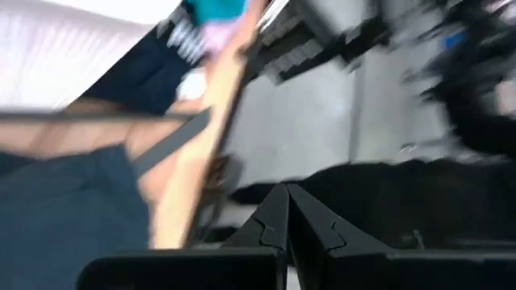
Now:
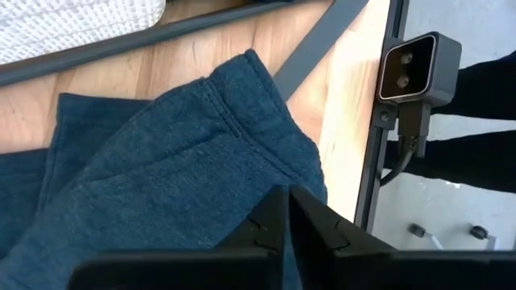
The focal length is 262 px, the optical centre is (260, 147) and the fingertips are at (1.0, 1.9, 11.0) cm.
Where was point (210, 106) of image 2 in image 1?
[87, 170]
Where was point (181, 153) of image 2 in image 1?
[59, 196]
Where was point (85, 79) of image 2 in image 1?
out of view
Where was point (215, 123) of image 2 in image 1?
[88, 180]
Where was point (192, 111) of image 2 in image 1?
[73, 171]
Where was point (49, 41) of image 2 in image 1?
out of view
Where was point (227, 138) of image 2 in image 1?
[94, 190]
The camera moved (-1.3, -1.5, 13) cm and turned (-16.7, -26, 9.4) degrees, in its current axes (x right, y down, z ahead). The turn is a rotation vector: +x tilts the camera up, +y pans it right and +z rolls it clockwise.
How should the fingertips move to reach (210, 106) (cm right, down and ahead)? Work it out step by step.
Same point in image 1: (87, 170)
Lens distortion: small, but the parallax is too slight for a reliable depth
Depth ≈ 15.8 cm
Right of the camera = (x - centre x) * depth / focal length = (210 - 260) * 15.8 / 262 = -3.0 cm
Down from the camera = (y - centre y) * depth / focal length = (106 - 147) * 15.8 / 262 = -2.5 cm
Offset = (right, down, depth) - fingertips = (-3.0, -2.5, 15.8) - (1.0, 1.9, 11.0) = (-4.0, -4.4, 4.8) cm
Is that point where the fingertips would close? no
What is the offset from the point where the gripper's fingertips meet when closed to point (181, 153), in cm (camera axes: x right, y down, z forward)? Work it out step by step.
Same point in image 1: (59, 196)
Lens distortion: too large to triangulate
Depth ≈ 15.7 cm
Right of the camera = (x - centre x) * depth / focal length = (181 - 260) * 15.7 / 262 = -4.7 cm
Down from the camera = (y - centre y) * depth / focal length = (153 - 147) * 15.7 / 262 = 0.4 cm
Offset = (right, down, depth) - fingertips = (-4.7, 0.4, 15.7) - (1.0, 1.9, 11.0) = (-5.7, -1.5, 4.7) cm
Is that point where the fingertips would close? no
